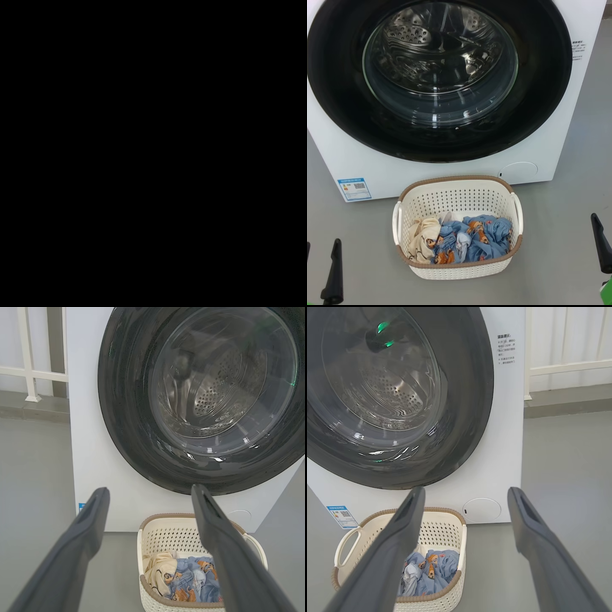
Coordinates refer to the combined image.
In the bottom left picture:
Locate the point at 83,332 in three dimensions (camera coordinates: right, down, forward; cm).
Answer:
(-10.9, -20.2, 32.9)

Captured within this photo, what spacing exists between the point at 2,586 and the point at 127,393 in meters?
0.499

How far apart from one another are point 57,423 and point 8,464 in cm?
41.9

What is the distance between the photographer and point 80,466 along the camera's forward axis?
1.523ft

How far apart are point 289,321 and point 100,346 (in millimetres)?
319

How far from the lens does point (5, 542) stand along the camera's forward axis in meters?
0.551

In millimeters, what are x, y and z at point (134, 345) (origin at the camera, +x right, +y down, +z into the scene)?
(-29, -185, 335)

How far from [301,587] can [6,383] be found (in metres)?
1.608

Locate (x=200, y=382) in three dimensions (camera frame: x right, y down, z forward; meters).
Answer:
(0.102, -0.161, 0.436)

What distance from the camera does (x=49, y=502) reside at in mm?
686

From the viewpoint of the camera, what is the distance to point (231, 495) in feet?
1.890

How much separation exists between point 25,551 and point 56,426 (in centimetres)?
76.4

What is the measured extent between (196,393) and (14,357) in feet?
3.527

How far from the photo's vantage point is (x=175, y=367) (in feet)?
1.334

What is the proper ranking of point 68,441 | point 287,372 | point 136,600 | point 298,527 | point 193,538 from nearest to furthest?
point 287,372 < point 136,600 < point 193,538 < point 298,527 < point 68,441

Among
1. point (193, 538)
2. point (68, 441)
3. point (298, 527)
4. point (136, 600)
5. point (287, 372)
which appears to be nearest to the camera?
point (287, 372)

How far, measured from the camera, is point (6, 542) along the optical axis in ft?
1.809

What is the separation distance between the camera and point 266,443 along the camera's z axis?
1.524ft

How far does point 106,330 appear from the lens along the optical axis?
0.315 meters

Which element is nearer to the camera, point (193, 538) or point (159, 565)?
point (159, 565)

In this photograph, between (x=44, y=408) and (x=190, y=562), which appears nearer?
(x=190, y=562)

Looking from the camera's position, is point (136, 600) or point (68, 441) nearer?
point (136, 600)

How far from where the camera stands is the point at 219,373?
427mm
